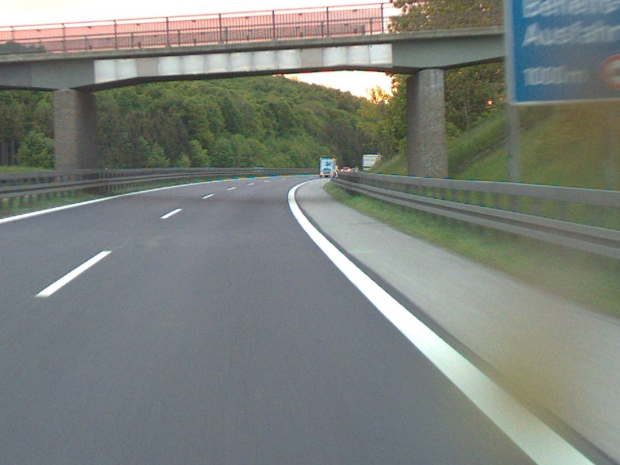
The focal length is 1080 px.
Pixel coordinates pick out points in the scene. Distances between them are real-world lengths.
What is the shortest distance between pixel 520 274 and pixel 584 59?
5683 millimetres

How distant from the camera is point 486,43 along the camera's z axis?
4461 centimetres

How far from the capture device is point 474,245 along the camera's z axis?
1888 cm

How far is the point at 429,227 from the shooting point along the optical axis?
82.0 feet

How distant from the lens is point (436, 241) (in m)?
21.7

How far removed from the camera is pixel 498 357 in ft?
29.4

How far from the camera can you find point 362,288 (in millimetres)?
13739

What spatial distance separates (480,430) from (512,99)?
1340cm

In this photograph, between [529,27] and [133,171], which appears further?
[133,171]

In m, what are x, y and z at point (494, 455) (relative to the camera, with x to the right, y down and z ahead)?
(1.03, 1.18, 6.22)

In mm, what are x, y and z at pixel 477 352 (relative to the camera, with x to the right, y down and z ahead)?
(1399, 952, 9267)

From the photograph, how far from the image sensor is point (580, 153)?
31.3 m

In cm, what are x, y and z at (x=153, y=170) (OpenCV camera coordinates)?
(-993, -370, 6808)

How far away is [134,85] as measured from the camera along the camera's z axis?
49960 millimetres

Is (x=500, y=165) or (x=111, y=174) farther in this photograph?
(x=111, y=174)

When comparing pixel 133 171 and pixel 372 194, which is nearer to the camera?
pixel 372 194

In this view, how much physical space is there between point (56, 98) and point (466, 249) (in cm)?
3025

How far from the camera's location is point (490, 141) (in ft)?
168

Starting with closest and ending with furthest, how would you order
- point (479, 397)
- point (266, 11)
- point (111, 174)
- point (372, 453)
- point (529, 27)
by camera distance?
point (372, 453) → point (479, 397) → point (529, 27) → point (266, 11) → point (111, 174)

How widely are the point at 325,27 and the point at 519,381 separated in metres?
37.8

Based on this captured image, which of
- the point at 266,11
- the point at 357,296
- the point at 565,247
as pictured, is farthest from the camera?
the point at 266,11

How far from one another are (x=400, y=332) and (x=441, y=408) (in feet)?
10.6

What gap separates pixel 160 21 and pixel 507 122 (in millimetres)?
17234
